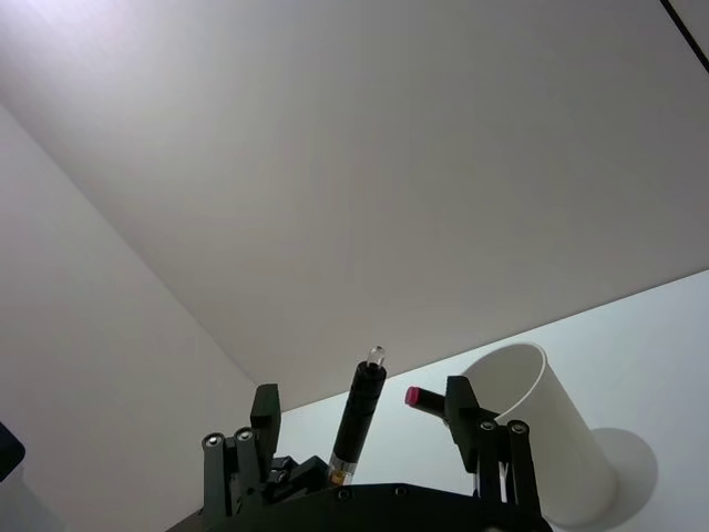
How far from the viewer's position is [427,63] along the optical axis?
1.530 ft

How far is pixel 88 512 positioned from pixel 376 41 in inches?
32.15

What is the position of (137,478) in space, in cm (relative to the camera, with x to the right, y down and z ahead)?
(-37.3, 37.1, 75.7)

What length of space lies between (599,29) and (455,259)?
0.291 meters

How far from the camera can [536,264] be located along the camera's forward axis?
526 millimetres

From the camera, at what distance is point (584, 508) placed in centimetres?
30.1

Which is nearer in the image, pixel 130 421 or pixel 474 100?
pixel 474 100

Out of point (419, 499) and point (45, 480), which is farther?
point (45, 480)

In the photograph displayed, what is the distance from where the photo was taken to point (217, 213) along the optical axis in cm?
73.1

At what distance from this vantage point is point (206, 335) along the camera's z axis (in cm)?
93.7

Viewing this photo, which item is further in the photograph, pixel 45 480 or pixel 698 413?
pixel 45 480

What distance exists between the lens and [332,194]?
610 mm

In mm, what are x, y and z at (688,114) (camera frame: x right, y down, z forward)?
(300, -135, 384)

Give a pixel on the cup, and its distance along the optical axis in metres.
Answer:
(554, 444), 0.292 metres

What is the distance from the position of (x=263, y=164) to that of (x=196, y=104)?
13.1 cm

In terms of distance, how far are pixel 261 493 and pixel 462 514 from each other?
0.193 feet

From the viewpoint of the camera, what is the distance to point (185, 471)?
809 mm

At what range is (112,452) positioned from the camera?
0.747m
